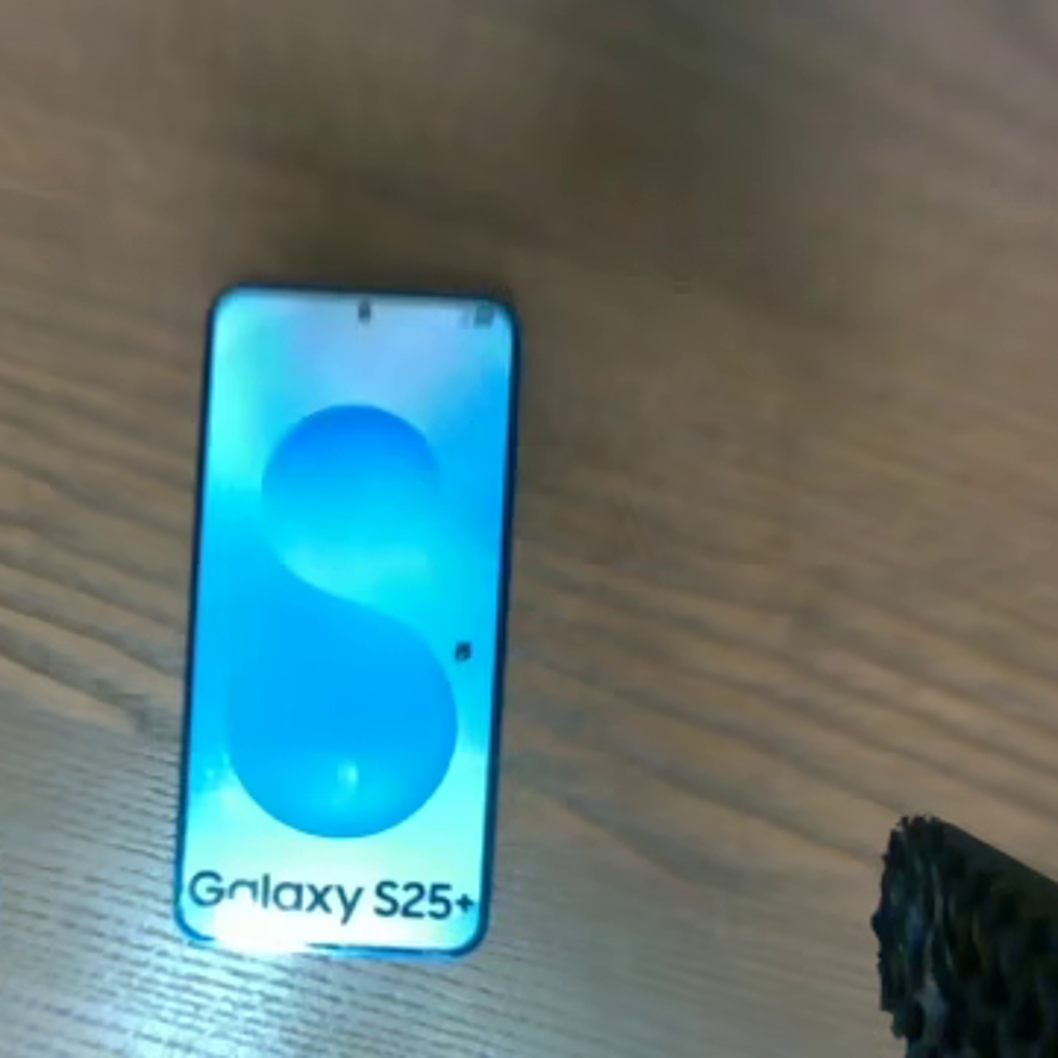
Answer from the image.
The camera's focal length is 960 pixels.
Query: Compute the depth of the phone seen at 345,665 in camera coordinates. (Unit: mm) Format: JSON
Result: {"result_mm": 226}
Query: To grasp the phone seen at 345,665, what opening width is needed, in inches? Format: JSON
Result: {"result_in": 2.9}
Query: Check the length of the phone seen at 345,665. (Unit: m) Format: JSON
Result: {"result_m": 0.157}
